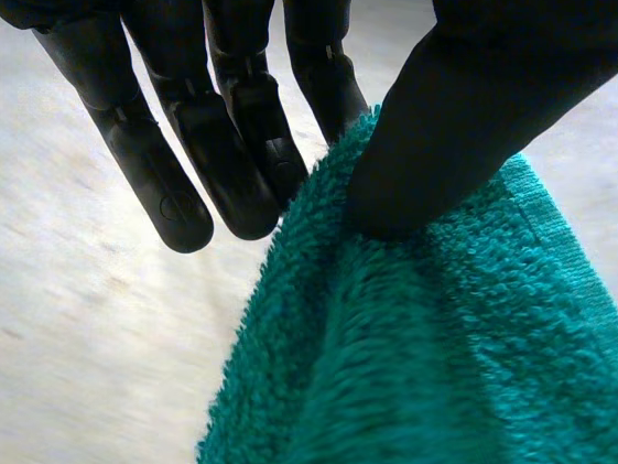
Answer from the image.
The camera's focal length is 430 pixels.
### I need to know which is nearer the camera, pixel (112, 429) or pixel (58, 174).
Pixel (112, 429), I think.

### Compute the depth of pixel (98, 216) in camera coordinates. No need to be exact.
672 millimeters from the camera.

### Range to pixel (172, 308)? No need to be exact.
The depth is 617 millimeters.

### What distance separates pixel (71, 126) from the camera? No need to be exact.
764 millimeters from the camera.

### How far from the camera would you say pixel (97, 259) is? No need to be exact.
I'd say 628 millimeters.

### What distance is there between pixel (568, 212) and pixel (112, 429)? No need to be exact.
Estimated: 984 millimeters.

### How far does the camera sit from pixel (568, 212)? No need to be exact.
It's 974 millimeters away.

